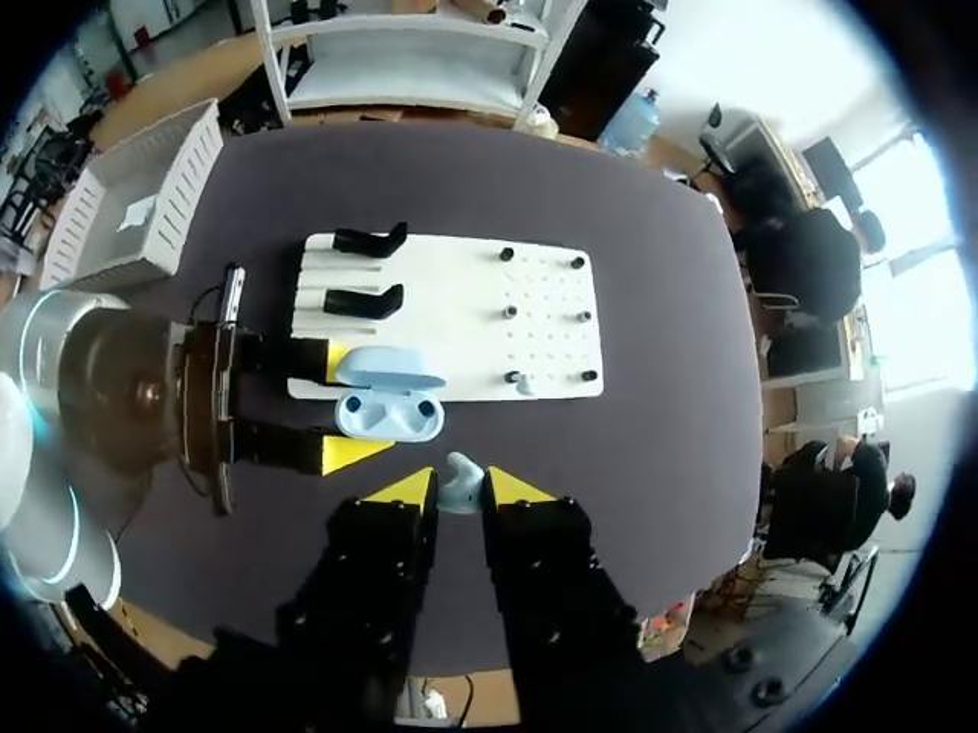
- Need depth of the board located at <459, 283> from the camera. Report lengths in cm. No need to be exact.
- 30 centimeters.
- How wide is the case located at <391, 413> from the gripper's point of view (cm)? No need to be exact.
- 4 centimeters.
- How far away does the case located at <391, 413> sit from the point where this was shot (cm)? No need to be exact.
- 14 centimeters.
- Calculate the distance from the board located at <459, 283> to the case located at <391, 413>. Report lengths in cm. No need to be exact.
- 18 centimeters.
